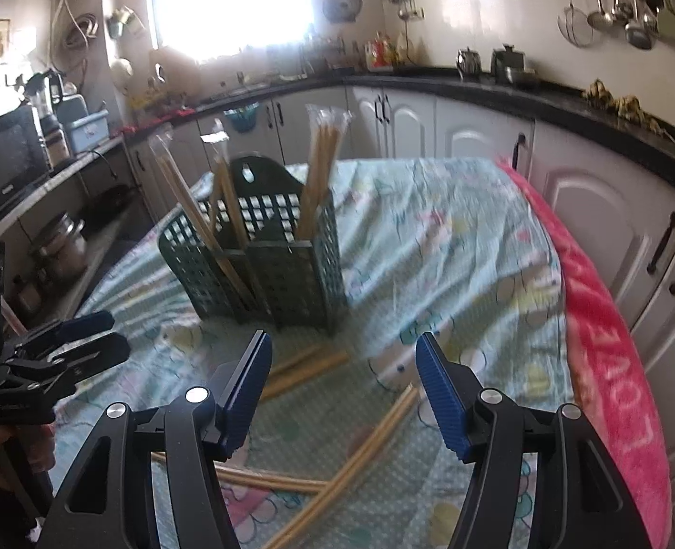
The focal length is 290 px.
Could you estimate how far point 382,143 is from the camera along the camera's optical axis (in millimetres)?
1254

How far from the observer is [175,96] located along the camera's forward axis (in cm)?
144.0

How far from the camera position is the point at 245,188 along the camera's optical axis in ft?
0.927

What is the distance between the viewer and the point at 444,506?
0.146 metres

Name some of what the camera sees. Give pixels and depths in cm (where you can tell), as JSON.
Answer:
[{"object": "dark green lattice basket", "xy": [271, 277], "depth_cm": 25.7}, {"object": "pink towel", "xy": [609, 382]}]

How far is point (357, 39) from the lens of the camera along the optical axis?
1.569 m

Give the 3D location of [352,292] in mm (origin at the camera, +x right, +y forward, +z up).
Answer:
(16, 328, -21)

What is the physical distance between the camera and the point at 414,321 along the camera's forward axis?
28.2 cm

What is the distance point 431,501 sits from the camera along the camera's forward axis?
15.1cm

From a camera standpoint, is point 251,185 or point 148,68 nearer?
point 251,185

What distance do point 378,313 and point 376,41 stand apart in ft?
6.173

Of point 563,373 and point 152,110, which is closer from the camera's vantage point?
point 563,373

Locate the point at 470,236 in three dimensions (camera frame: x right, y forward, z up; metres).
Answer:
(0.184, 0.375, 0.052)

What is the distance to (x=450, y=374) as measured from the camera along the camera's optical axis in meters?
0.090

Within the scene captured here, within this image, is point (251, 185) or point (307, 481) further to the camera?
point (251, 185)

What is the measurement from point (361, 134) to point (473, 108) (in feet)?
2.965

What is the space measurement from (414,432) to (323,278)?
149mm

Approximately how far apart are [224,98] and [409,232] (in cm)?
156.6
